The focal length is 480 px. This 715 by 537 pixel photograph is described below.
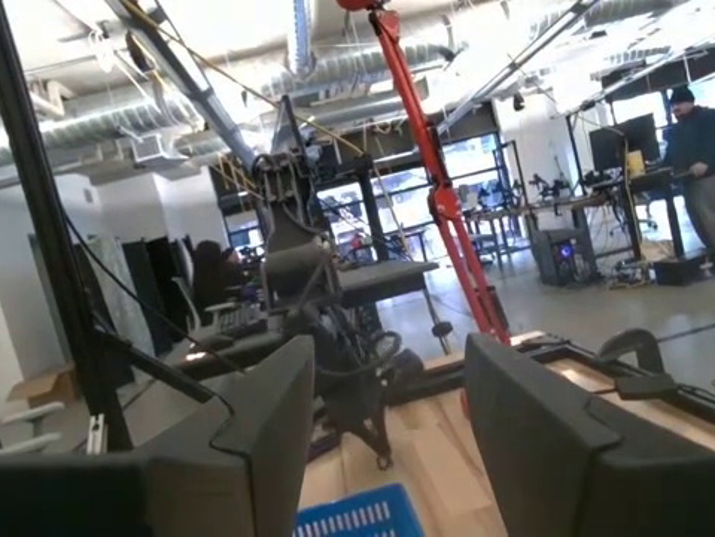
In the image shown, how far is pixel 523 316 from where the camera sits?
436.5 centimetres

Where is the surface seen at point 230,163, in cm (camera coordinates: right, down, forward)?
(-127.8, -104.7, 481.2)

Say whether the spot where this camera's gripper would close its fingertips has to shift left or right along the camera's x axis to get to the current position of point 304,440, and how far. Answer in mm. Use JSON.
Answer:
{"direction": "left", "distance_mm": 18}

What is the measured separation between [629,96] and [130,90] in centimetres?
454.7

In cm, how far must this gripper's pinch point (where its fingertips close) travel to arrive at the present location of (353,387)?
43.5

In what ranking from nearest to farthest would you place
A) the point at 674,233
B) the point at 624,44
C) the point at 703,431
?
1. the point at 703,431
2. the point at 674,233
3. the point at 624,44

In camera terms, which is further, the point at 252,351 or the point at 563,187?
the point at 563,187

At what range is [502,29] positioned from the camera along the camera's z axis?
178.79 inches

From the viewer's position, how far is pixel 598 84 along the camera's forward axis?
4.769 metres

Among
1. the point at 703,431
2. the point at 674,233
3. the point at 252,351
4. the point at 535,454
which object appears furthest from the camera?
the point at 674,233

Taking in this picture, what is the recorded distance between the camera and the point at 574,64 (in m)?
4.775

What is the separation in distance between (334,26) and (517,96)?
6.846 feet

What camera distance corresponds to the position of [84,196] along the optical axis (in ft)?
15.275

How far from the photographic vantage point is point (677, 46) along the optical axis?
457.8cm

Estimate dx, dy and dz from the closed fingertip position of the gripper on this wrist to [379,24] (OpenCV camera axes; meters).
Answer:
(0.017, -0.311, 0.471)

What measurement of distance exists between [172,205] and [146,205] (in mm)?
242

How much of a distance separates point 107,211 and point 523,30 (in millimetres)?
4367

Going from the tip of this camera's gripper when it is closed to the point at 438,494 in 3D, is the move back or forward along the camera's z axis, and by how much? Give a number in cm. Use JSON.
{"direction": "forward", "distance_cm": 38.9}

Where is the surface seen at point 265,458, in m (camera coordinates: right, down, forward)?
(-0.012, 0.025, 0.063)

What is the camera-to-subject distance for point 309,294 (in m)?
0.532

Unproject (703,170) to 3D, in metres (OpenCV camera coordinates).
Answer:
(2.807, -0.790, 3.956)

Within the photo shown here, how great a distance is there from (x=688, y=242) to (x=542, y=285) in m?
1.367

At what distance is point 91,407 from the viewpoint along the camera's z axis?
0.705 meters

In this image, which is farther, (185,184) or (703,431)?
(185,184)

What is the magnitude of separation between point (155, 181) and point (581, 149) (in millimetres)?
4221

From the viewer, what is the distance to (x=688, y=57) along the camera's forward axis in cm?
458.3
